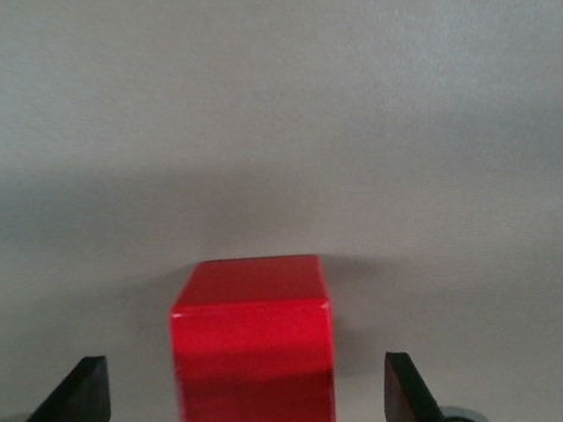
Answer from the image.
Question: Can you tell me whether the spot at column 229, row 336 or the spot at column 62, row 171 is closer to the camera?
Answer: the spot at column 229, row 336

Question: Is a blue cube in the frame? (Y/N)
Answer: N

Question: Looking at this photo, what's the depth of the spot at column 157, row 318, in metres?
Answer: about 0.188 metres

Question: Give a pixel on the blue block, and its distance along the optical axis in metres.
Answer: no blue block visible

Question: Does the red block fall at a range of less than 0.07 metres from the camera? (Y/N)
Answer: N

